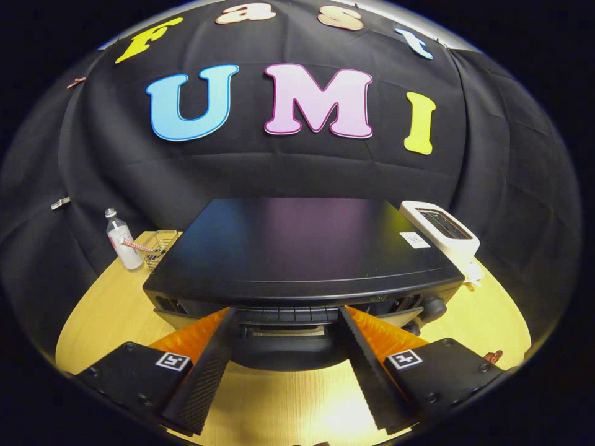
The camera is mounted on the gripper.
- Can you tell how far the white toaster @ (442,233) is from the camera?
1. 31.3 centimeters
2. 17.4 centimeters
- 1. 31.3 centimeters
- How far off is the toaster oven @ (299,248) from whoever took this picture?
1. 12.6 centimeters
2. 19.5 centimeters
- 2. 19.5 centimeters
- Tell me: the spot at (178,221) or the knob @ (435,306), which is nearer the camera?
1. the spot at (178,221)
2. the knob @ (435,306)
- 2. the knob @ (435,306)
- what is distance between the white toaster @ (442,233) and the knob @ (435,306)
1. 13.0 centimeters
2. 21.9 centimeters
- 2. 21.9 centimeters
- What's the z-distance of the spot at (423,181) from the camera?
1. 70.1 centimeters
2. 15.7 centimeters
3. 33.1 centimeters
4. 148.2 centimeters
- 1. 70.1 centimeters
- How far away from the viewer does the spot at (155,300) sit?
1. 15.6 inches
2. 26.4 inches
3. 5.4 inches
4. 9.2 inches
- 3. 5.4 inches
